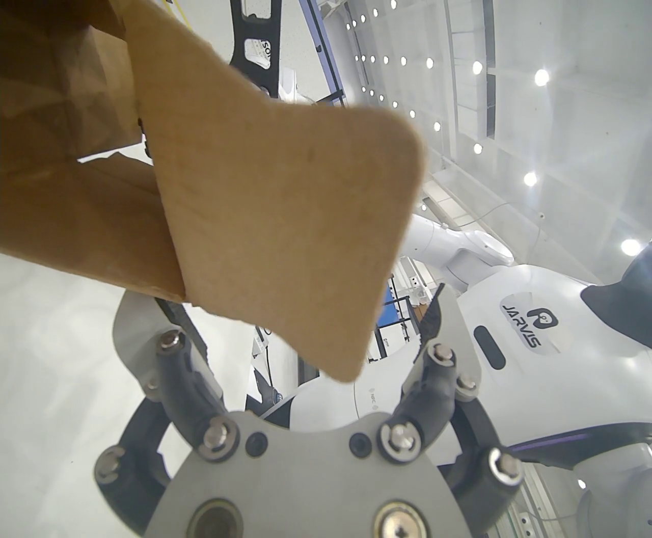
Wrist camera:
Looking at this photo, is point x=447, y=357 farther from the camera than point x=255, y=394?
No
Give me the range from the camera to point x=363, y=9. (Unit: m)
4.96 m
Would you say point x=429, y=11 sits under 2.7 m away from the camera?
No
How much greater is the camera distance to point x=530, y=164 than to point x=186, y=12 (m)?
1.47 m
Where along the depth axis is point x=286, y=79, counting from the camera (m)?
0.24 m
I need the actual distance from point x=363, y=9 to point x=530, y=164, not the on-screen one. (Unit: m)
4.90 m
